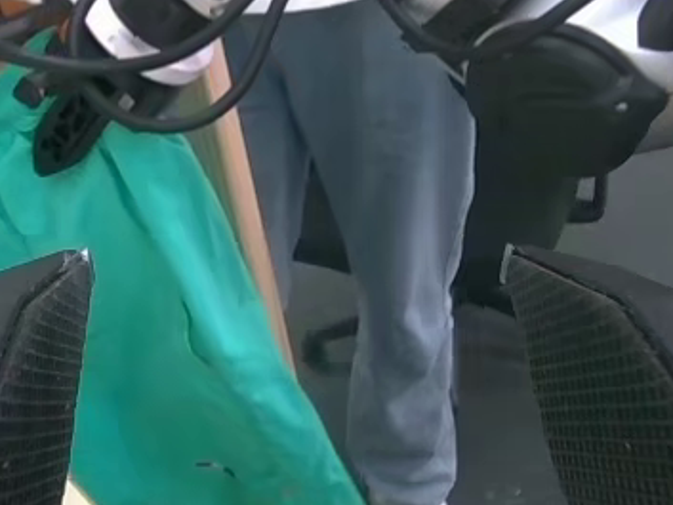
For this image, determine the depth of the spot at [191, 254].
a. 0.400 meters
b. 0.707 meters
a
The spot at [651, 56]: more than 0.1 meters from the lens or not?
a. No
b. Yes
b
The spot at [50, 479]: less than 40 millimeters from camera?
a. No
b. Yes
a
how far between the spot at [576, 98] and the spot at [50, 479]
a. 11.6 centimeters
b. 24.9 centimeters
b
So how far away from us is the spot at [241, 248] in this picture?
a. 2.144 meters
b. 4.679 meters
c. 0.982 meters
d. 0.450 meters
d
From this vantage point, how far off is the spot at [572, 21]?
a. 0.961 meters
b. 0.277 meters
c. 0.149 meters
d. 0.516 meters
b
